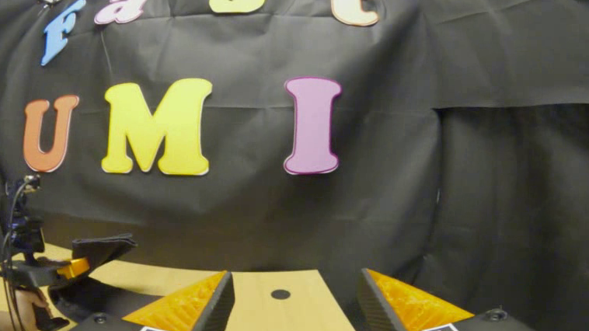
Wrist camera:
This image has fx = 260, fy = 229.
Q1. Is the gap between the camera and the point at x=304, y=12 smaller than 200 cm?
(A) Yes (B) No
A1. A

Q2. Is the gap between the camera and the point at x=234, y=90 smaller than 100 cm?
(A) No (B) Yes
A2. B

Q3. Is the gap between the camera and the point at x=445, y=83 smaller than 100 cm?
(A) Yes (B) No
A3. A

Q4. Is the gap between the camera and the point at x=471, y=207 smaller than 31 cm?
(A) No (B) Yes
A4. A

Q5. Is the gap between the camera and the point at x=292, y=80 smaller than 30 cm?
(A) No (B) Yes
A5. A

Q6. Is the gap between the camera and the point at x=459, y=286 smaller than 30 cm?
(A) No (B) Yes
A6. A

